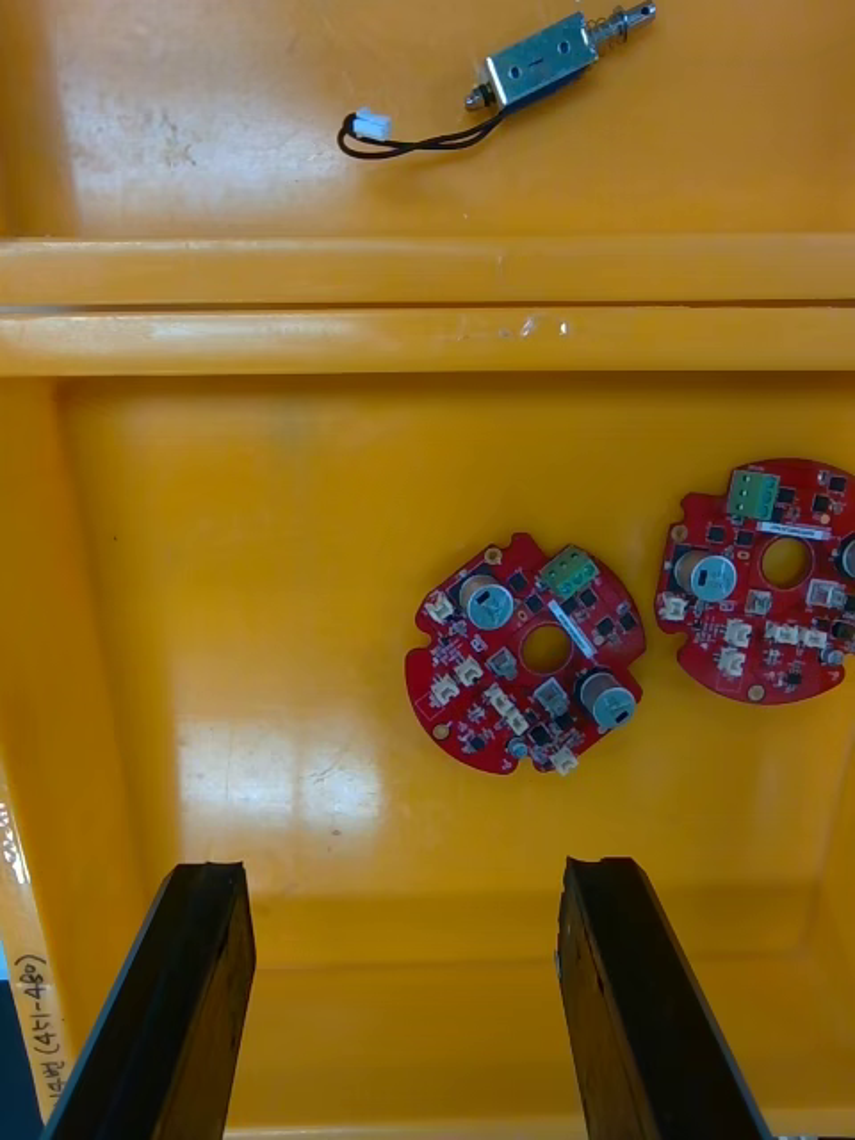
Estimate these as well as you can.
<question>Is the white connector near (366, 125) at a larger or smaller distance from the camera than the circuit board near (472, 686)? Say farther or closer. Format: JSON</question>
<answer>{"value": "closer"}</answer>
<question>The yellow bin near (239, 417) won't move. To reach it, does the white connector go up or down in the image? Format: JSON</question>
<answer>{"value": "down"}</answer>
<question>With the yellow bin near (239, 417) as reference, answer right or left: where is the circuit board near (472, 686) in the image? Format: JSON</question>
<answer>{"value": "right"}</answer>
<question>Is the circuit board near (472, 686) too broad to fit between fingers with a 19 cm opening? Format: JSON</question>
<answer>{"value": false}</answer>
